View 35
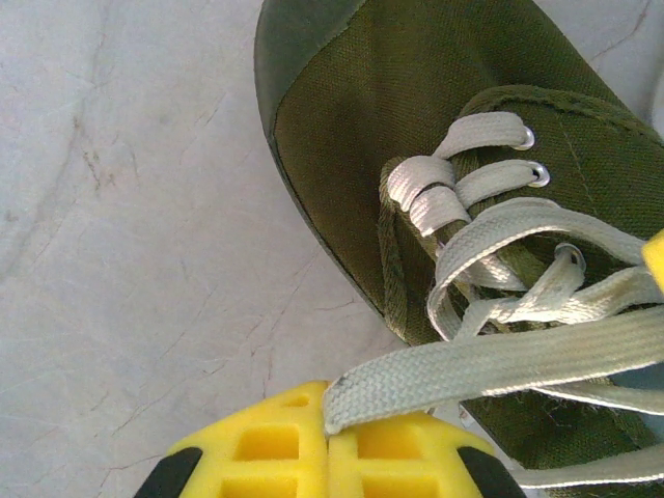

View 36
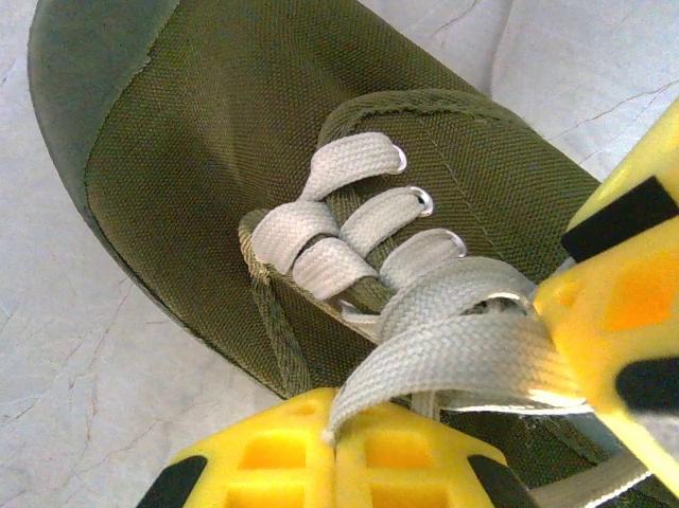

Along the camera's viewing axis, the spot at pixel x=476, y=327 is 6 centimetres out.
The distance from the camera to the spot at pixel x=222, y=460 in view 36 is 6 centimetres.
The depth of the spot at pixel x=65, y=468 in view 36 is 14 centimetres.
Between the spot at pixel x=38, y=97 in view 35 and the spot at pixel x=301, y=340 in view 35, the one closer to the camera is the spot at pixel x=301, y=340 in view 35.
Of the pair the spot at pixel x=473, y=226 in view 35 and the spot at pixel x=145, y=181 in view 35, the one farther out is the spot at pixel x=145, y=181 in view 35.
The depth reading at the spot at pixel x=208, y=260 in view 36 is 11 centimetres.
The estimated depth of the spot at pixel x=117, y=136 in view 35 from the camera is 20 centimetres.
